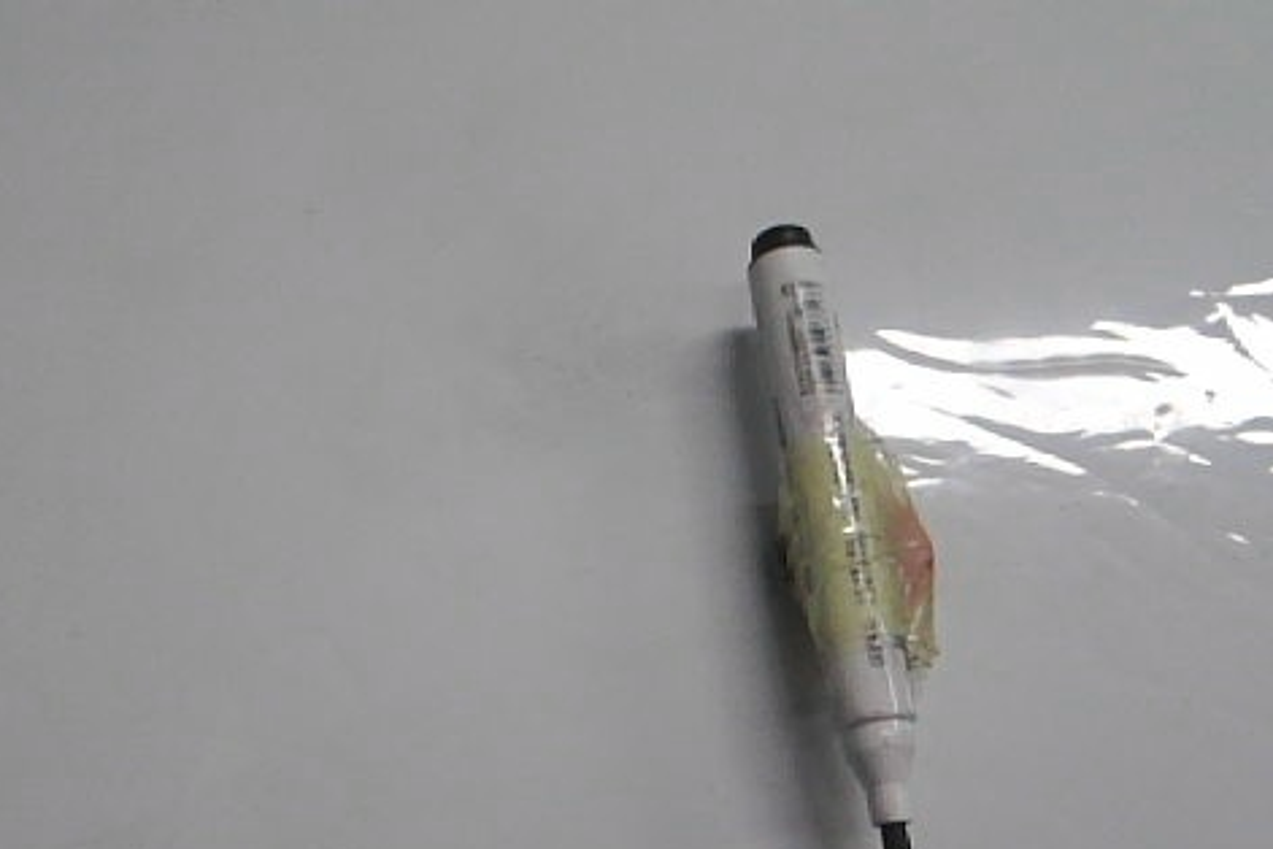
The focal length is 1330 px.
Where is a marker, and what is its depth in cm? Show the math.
Location: (858, 547)
Opposite edges: (789, 561), (921, 521)
Size in the image = √((921 − 789)² + (561 − 521)²) = 138 px
Actual size ≈ 2.6 cm
Distance = focal length × actual size / size in the image = 1330 × 2.6 / 138 = 25.1 cm
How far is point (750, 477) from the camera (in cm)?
28.0
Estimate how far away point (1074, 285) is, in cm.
29.1
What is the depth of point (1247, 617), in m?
0.266
